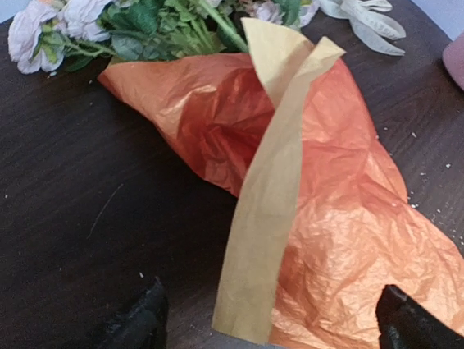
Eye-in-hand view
<question>Which border of the frame, left or right, lies furthest from the orange paper at pixel [350, 237]?</question>
<answer>left</answer>
<question>Is less or more of the orange paper at pixel [350, 237] found on the photo's right half than on its left half?</question>
<answer>more</answer>
